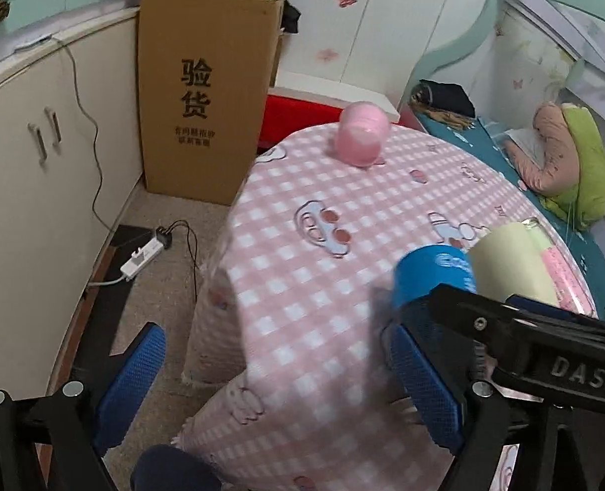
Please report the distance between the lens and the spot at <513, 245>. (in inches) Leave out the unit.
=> 8.7
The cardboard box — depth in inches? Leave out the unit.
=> 34.8
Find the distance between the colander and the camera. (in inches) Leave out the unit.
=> Colander not found.
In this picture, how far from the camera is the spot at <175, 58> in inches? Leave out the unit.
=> 30.5
